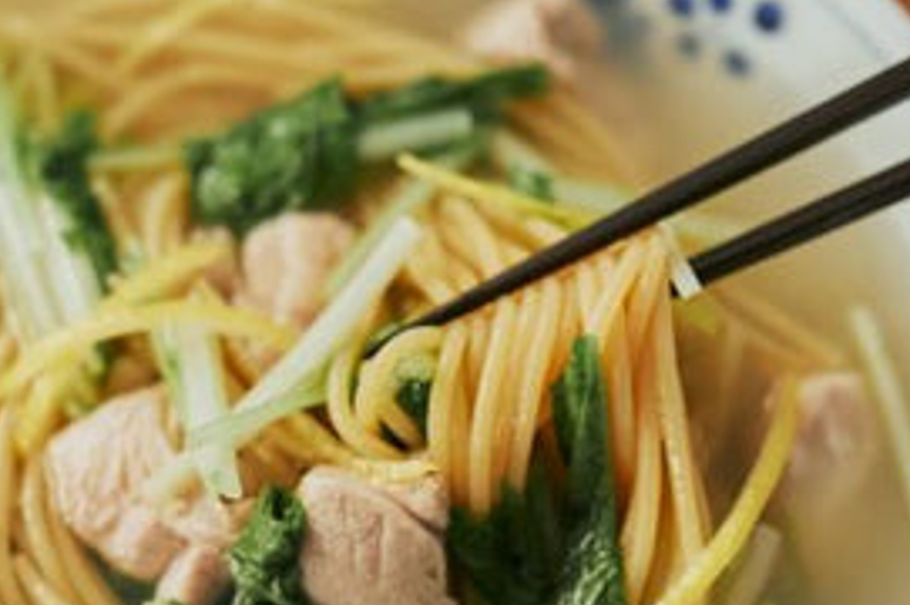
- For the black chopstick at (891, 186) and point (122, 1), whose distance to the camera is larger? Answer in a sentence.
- Checking the black chopstick at (891, 186) against point (122, 1), the farther from the camera turns out to be point (122, 1).
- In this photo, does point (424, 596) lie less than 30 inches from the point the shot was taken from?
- yes
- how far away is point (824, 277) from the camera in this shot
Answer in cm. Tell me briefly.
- Point (824, 277) has a depth from the camera of 44.4 centimeters.
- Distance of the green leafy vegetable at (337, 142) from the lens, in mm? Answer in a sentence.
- The green leafy vegetable at (337, 142) is at a depth of 437 millimeters.
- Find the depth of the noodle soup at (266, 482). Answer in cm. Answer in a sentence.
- Along the camera's viewing axis, the noodle soup at (266, 482) is 41.4 centimeters out.
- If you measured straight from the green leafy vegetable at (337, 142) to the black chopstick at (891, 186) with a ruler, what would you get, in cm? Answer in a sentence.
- Between the green leafy vegetable at (337, 142) and the black chopstick at (891, 186), the distance is 8.9 centimeters.
